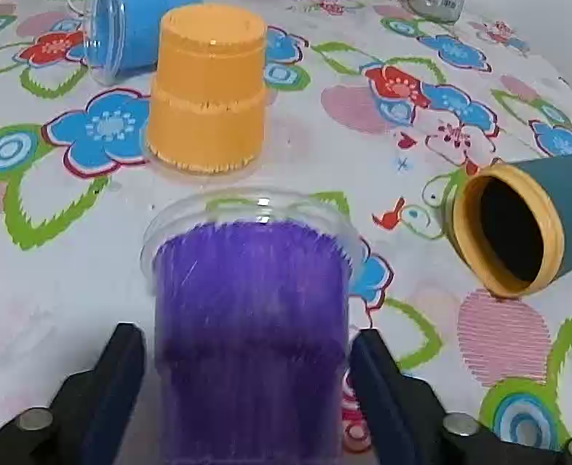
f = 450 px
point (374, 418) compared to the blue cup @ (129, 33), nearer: point (374, 418)
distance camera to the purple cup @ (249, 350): 11.3 cm
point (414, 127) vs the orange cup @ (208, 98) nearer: the orange cup @ (208, 98)
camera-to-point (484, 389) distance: 17.5 cm
